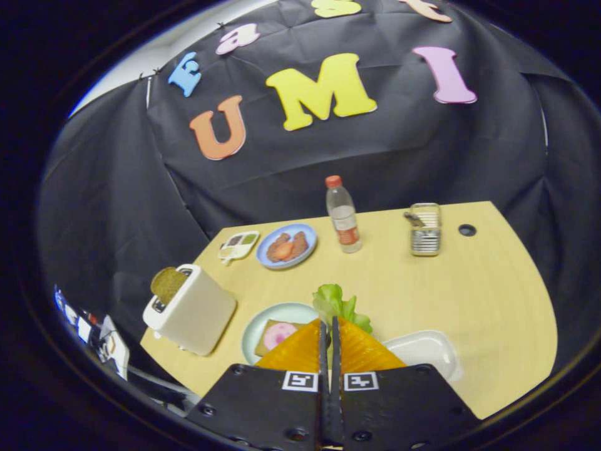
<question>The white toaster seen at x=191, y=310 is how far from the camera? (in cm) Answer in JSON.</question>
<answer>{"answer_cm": 35.8}</answer>
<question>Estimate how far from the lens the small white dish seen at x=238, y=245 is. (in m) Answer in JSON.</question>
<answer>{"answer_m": 0.758}</answer>
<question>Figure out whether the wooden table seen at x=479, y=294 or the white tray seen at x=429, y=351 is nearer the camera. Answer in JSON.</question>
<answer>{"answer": "white tray"}</answer>
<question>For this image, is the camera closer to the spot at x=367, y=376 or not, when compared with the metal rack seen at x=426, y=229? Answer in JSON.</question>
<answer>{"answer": true}</answer>
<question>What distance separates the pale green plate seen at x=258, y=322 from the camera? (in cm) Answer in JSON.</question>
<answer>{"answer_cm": 40.2}</answer>
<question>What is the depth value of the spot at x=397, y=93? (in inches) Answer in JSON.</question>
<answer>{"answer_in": 18.7}</answer>
